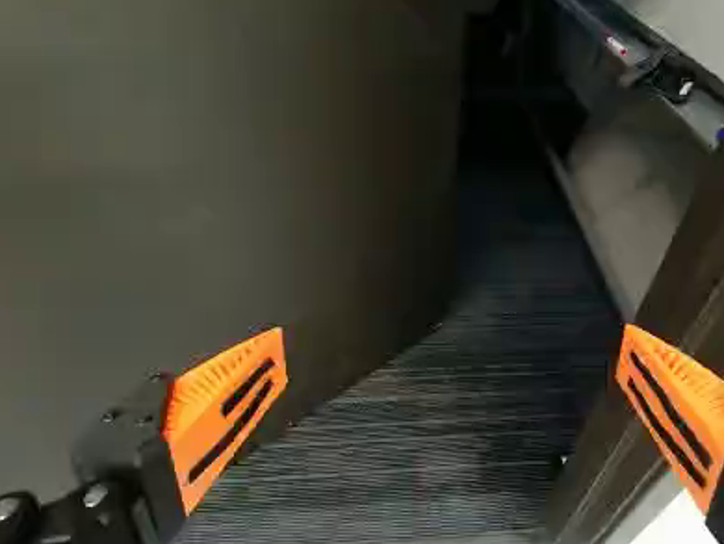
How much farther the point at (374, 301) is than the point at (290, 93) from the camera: 38.6 cm.
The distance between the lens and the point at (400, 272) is 100.7 cm.
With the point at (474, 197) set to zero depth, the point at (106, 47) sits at -114.9 cm.
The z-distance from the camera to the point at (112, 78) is 51.1 cm.
